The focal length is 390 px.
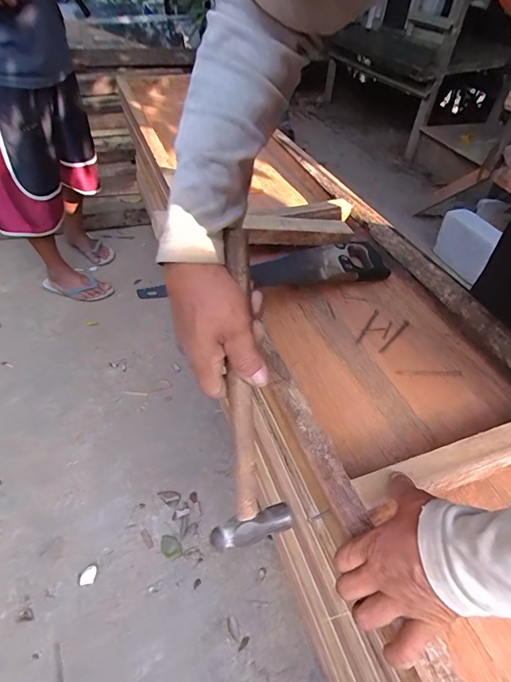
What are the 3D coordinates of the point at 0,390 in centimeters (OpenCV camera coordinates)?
(-74.1, 14.5, 113.5)

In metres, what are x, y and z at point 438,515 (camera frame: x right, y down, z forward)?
(0.154, 0.147, 0.328)

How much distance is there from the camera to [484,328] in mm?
642

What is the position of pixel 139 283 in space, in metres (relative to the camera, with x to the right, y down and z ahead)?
(-0.477, -0.237, 1.620)

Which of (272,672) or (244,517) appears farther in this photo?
(272,672)

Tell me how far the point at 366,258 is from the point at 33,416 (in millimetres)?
979

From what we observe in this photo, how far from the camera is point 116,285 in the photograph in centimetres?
154.8

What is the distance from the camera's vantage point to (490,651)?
37.3 centimetres

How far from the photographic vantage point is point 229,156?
0.321 m

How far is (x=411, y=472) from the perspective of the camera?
17.34 inches

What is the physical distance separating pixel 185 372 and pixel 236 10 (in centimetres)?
103.2

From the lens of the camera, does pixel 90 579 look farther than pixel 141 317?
No

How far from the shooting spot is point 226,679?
710 millimetres

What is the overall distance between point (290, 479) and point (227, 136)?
0.456 m

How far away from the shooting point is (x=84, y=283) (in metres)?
1.504

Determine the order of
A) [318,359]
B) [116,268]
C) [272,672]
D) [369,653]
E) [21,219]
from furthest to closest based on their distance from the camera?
[116,268], [21,219], [272,672], [318,359], [369,653]

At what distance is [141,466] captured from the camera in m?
1.018

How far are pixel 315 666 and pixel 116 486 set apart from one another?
1.902 ft

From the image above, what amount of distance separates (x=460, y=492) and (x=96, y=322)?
4.153ft

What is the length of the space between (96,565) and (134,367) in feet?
1.957

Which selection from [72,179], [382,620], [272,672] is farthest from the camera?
[72,179]

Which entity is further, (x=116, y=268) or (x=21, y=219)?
(x=116, y=268)

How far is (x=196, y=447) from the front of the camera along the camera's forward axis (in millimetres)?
1058
